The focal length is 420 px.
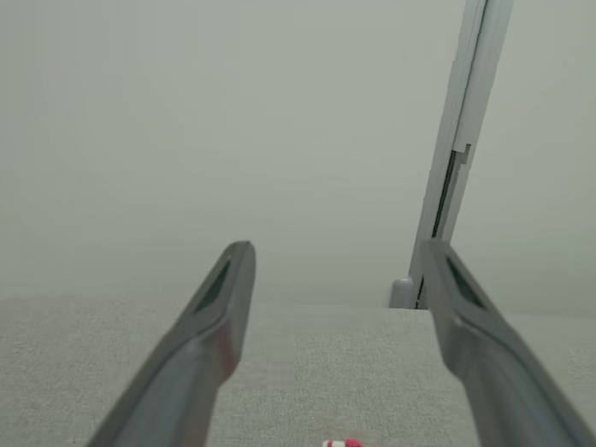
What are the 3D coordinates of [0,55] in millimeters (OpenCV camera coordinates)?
(-424, -242, 640)

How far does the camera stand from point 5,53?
63.9 cm

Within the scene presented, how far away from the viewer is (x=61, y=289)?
790mm

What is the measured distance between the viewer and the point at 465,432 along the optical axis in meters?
0.29

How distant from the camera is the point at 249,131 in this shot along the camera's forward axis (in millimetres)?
678

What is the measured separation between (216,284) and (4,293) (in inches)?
34.14

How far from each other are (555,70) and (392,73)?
268 mm

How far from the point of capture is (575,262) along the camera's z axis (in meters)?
0.76

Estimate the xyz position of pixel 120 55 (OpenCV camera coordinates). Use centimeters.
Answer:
(-25.6, -24.3, 63.9)

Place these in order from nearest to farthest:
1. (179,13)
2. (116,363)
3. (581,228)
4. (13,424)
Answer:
(13,424) → (116,363) → (179,13) → (581,228)

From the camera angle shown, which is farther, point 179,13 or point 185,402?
point 179,13

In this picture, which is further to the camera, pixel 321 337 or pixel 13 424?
pixel 321 337

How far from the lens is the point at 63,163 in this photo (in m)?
0.70

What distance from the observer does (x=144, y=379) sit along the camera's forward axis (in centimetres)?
7.1

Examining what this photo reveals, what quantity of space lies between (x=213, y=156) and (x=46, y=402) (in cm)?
44.8

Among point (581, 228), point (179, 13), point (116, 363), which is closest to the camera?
point (116, 363)

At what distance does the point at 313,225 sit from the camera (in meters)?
0.74

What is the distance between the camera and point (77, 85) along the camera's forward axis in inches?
25.81

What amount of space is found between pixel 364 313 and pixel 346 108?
35.8cm

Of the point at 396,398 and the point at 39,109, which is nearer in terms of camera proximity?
the point at 396,398

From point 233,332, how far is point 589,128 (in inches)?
31.14

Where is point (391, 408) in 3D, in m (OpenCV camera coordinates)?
(0.070, 0.139, 0.307)

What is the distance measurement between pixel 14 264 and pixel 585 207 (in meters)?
1.02
